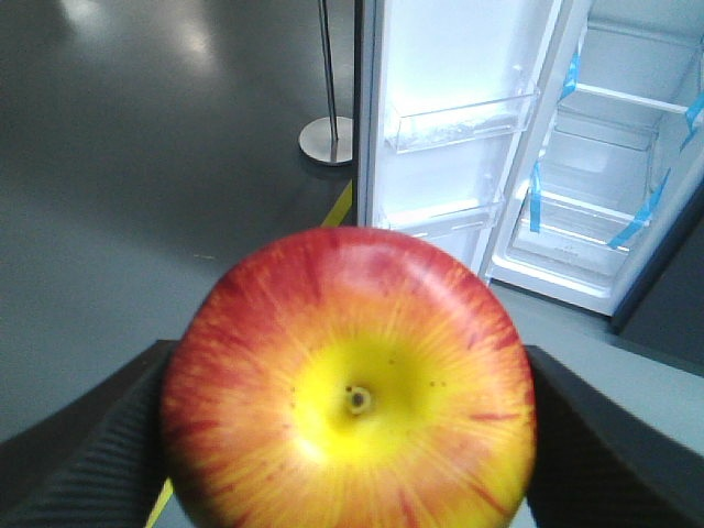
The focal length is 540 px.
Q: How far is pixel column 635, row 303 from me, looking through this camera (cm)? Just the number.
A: 138
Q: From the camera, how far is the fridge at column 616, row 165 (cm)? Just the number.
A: 158
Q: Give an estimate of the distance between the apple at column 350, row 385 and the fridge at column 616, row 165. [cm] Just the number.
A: 169
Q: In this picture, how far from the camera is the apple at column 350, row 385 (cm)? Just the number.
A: 10
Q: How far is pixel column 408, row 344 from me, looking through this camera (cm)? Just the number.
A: 10
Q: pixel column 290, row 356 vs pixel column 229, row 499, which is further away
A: pixel column 290, row 356
